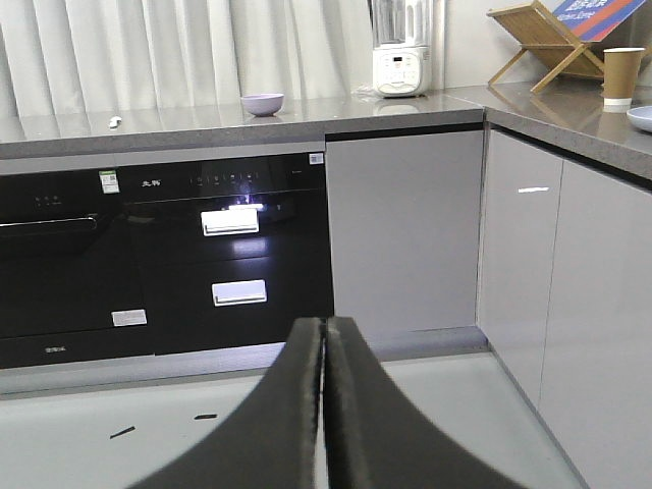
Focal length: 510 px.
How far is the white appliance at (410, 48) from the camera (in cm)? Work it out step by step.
True size ≈ 18.7 cm
Opposite edges: (374, 48), (430, 48)
Size in pixels = 430 - 374 = 56 px
Distance from the camera = focal length · true size / size in pixels = 510 · 18.7 / 56 = 170.3 cm
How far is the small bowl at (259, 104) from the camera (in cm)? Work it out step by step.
True size ≈ 11.5 cm
Opposite edges: (242, 104), (281, 104)
Size in pixels = 281 - 242 = 39 px
Distance from the camera = focal length · true size / size in pixels = 510 · 11.5 / 39 = 150.4 cm
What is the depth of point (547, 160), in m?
1.101
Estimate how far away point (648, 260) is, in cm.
80.0
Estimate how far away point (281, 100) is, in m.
1.532
